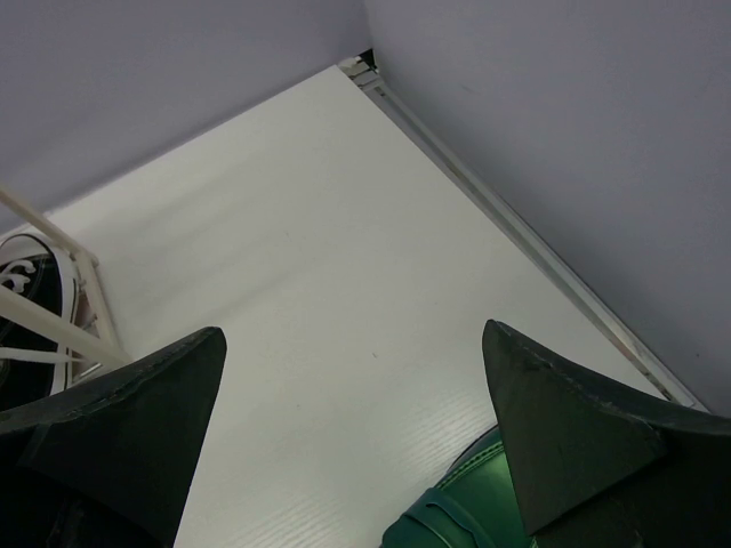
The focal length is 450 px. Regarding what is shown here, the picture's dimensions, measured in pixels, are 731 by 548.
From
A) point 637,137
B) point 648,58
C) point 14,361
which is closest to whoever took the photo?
point 648,58

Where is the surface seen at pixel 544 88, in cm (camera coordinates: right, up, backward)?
(15.9, 17.1, -40.5)

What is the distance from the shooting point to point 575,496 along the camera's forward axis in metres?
0.084

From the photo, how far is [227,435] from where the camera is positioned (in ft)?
1.449

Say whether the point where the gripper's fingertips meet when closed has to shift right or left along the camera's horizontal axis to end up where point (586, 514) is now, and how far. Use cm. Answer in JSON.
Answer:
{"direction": "right", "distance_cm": 4.4}

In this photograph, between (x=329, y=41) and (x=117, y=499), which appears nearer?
(x=117, y=499)

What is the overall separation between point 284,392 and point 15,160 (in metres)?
0.483

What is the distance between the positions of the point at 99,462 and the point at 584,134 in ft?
1.377

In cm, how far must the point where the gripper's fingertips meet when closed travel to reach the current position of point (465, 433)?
29.8

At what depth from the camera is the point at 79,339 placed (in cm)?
43.4

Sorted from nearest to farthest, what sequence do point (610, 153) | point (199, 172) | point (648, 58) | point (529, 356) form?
1. point (529, 356)
2. point (648, 58)
3. point (610, 153)
4. point (199, 172)

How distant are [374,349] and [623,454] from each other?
0.396 metres

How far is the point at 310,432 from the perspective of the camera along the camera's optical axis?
0.430 m

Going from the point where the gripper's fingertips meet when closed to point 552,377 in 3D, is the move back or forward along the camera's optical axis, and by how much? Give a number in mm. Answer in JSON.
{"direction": "back", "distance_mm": 54}

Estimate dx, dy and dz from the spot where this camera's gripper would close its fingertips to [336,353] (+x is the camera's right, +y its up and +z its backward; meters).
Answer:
(-0.027, -0.059, -0.315)

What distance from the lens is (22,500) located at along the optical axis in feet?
0.208

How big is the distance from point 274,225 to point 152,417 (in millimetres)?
479

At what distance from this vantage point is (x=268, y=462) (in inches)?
16.61

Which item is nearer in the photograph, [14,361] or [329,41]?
[14,361]

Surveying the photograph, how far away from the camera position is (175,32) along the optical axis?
56.7 centimetres

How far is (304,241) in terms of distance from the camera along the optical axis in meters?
0.544

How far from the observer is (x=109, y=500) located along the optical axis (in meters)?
0.084

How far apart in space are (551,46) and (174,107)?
506 mm

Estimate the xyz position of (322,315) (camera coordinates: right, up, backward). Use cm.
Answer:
(-4.9, -4.1, -48.9)

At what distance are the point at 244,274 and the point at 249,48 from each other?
0.332 m

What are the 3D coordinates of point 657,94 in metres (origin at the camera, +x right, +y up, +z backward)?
(0.200, 0.127, -0.308)
